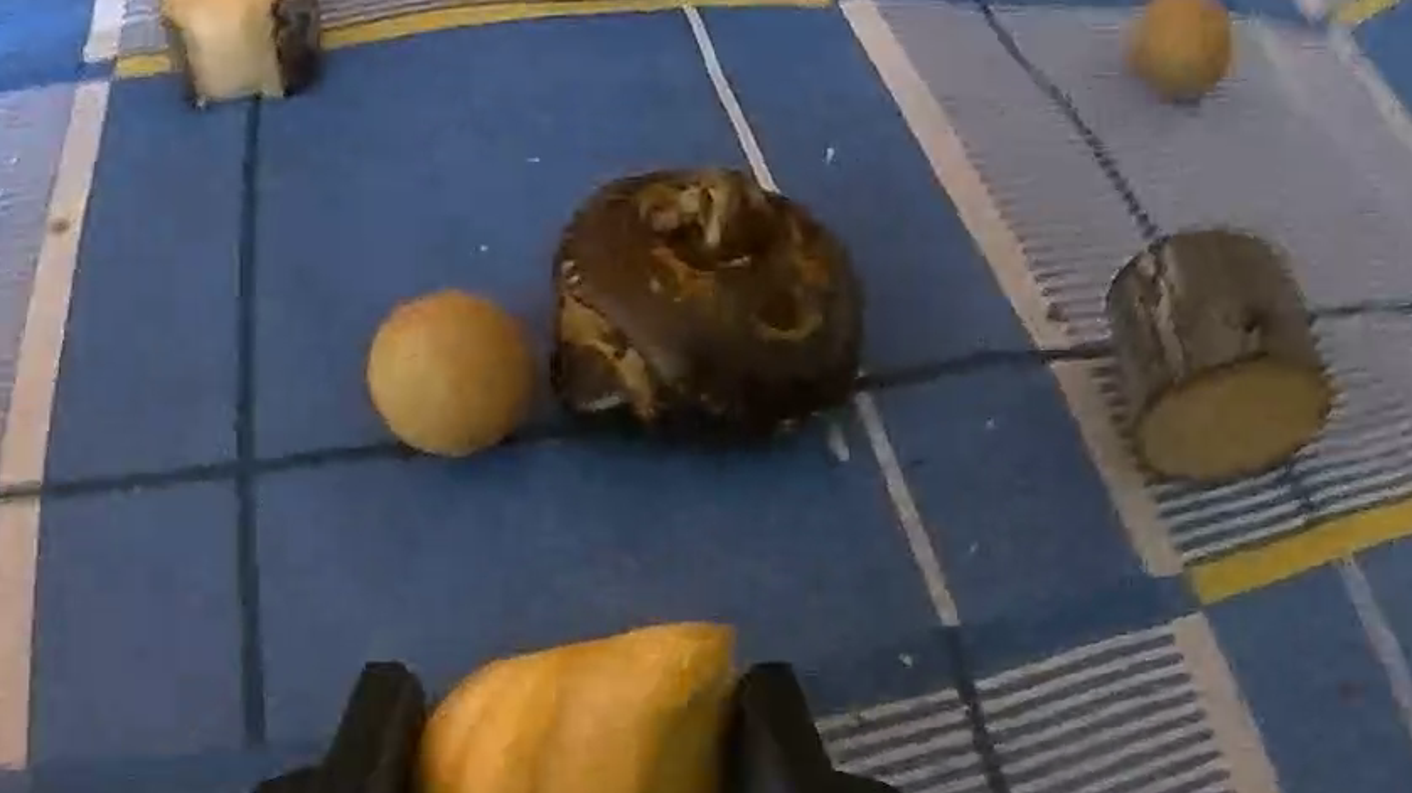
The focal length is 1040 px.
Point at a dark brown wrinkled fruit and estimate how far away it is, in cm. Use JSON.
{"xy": [706, 305], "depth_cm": 13.9}
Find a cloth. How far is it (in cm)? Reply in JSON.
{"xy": [41, 526], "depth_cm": 13.9}
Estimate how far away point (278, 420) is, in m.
0.152
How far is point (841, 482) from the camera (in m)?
0.149
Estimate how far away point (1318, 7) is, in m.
0.241
